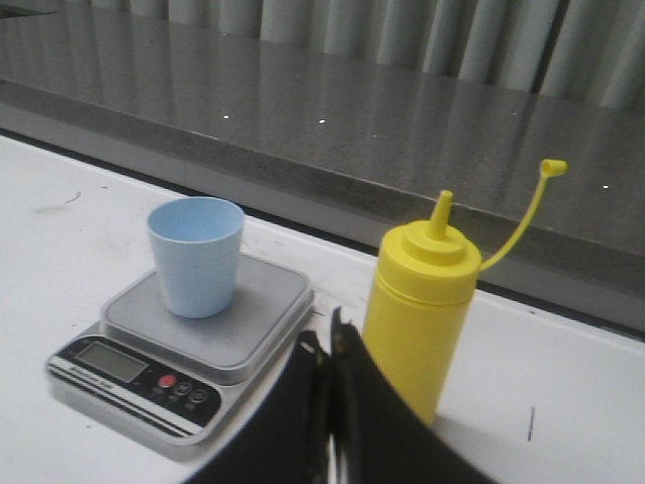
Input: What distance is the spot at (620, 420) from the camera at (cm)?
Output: 41.9 cm
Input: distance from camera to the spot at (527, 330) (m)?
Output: 0.506 m
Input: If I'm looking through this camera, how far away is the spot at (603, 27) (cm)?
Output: 94.0 cm
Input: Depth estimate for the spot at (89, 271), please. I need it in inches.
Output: 20.5 in
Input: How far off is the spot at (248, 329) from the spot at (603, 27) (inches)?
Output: 36.4 in
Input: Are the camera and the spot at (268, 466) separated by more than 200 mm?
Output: nope
